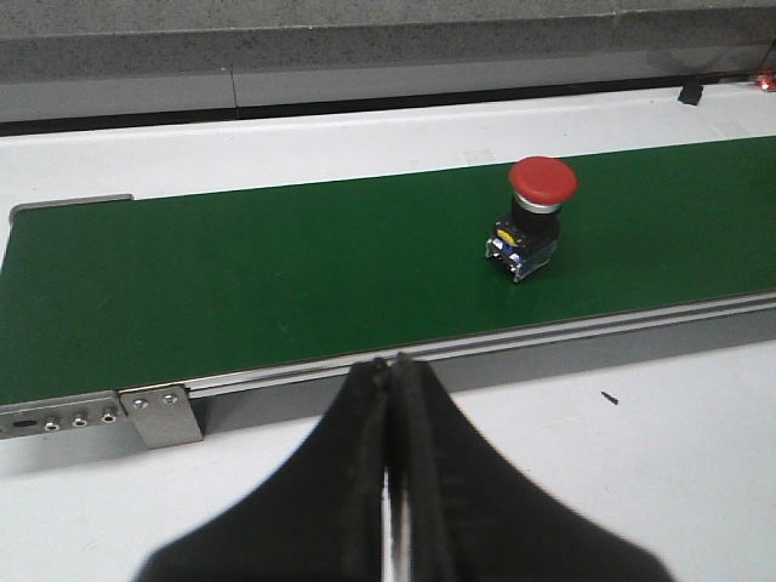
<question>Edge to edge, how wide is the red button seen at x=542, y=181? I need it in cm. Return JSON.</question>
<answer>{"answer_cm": 4}</answer>
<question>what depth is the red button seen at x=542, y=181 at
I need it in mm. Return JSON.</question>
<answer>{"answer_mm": 348}</answer>
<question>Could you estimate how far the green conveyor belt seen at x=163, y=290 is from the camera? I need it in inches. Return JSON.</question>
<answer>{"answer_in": 14}</answer>
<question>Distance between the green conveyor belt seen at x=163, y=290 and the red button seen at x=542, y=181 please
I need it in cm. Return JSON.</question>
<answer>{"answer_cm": 24}</answer>
